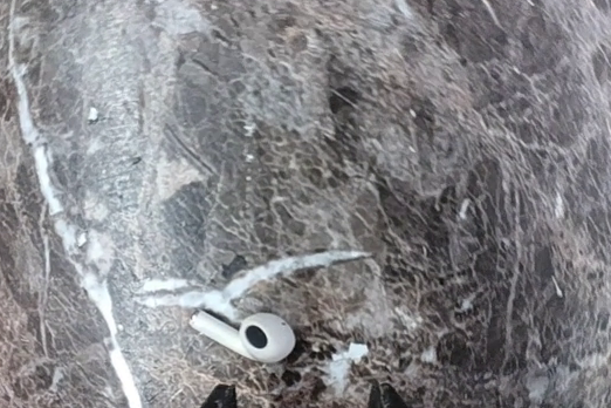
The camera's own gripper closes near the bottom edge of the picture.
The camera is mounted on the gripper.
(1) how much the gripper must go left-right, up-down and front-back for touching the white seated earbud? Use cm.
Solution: left: 1.1 centimeters, up: 0.5 centimeters, forward: 1.9 centimeters
